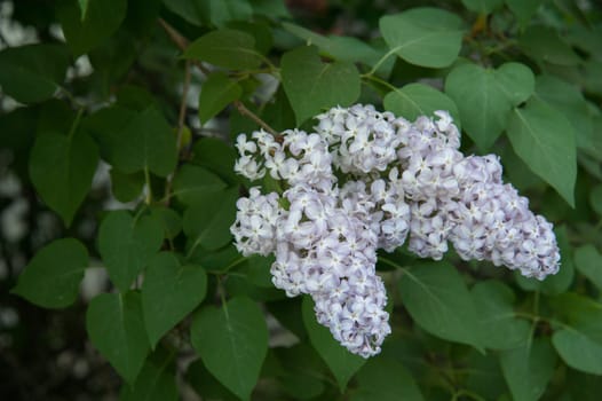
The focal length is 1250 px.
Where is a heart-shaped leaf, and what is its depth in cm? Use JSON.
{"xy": [169, 293], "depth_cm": 80.2}
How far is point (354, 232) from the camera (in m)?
0.698
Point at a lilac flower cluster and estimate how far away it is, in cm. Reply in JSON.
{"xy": [375, 212], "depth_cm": 73.5}
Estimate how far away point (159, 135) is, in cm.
88.1
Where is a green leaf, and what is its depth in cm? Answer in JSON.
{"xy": [546, 146], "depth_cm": 81.9}
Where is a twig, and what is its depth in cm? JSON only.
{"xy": [179, 127], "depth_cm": 92.3}
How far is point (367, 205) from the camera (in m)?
0.727
